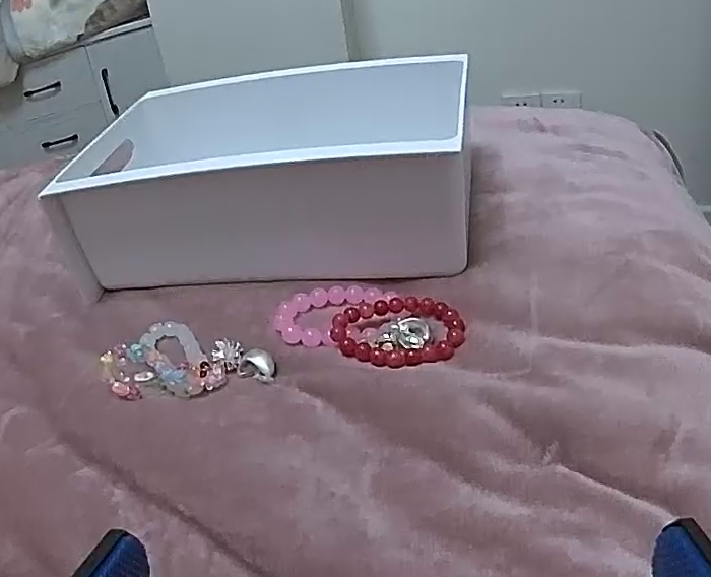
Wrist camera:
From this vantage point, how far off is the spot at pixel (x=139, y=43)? 146.9 cm.
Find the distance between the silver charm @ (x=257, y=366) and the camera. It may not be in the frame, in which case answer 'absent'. 36.2 cm.
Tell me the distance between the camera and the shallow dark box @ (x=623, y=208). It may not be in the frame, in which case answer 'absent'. absent
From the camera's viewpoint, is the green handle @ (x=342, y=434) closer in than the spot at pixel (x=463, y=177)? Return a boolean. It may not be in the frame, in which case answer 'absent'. absent
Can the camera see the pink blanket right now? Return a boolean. True
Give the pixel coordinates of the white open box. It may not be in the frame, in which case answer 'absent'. (x=281, y=211)
